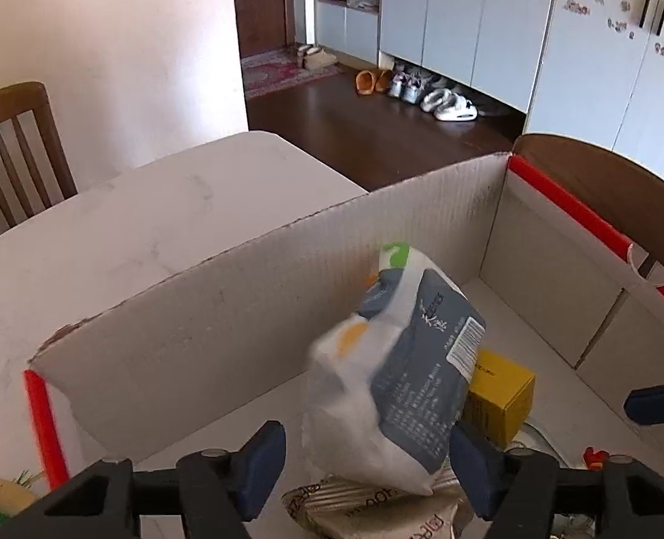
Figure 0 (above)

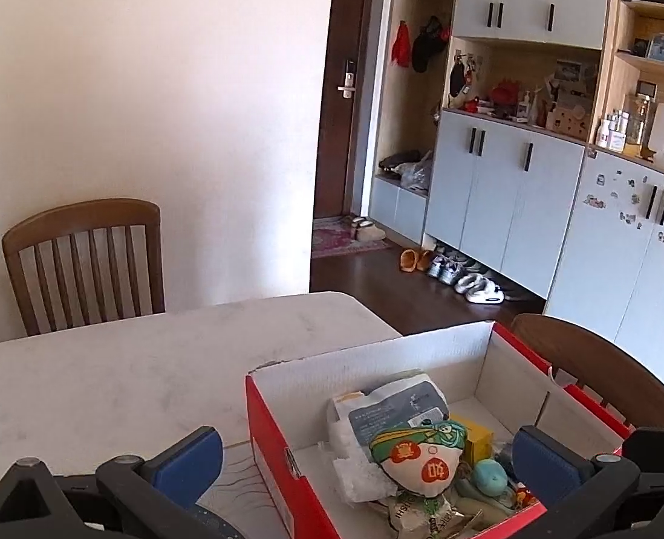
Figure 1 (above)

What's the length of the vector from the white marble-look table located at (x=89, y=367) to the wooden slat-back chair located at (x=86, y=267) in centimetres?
73.6 cm
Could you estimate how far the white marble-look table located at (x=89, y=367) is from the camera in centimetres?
52.2 cm
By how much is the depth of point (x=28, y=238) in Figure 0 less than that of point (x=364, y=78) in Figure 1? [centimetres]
263.8 cm
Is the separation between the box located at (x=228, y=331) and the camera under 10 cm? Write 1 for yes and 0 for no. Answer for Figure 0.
0
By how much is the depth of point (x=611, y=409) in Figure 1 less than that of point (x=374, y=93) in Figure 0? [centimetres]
178.3 cm
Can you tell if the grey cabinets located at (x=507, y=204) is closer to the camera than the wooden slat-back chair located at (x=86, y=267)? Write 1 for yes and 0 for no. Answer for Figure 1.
0
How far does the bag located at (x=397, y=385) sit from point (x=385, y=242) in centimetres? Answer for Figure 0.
9.7 cm
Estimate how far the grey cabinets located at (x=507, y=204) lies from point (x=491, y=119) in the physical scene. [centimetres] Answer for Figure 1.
47.1 cm
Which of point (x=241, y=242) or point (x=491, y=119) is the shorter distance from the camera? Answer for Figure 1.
point (x=241, y=242)
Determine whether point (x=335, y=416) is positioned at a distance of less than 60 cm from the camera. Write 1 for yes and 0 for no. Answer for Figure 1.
1
